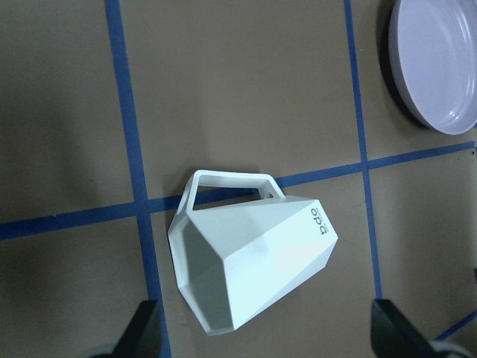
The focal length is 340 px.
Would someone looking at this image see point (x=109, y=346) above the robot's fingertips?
No.
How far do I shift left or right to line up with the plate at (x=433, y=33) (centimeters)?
22.8 centimeters right or so.
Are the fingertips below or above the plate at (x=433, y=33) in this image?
The fingertips appear below the plate at (x=433, y=33) in the image.
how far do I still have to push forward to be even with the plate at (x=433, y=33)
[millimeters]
About 290 millimeters, forward only.
